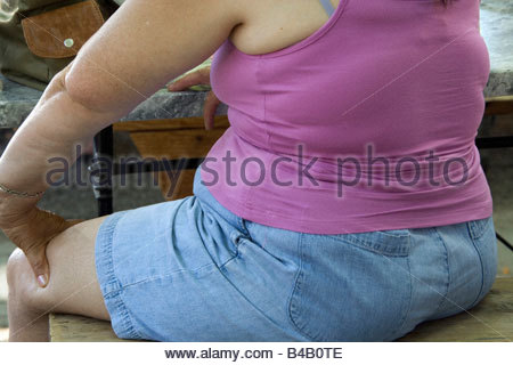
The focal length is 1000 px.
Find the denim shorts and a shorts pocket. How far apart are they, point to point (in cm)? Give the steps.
Denim shorts: at (281, 277), depth ≈ 129.9 cm
Shorts pocket: at (352, 286), depth ≈ 130.0 cm
Offset across the image ≈ 9.4 cm
Depth offset = 130.0 - 129.9 = 0.1 cm
Distance = √(offset across the image² + depth offset²) = √(9.4² + 0.1²) = 9.4 cm
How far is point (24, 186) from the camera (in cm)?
143.0
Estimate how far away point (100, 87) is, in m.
1.305
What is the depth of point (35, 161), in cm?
139.9
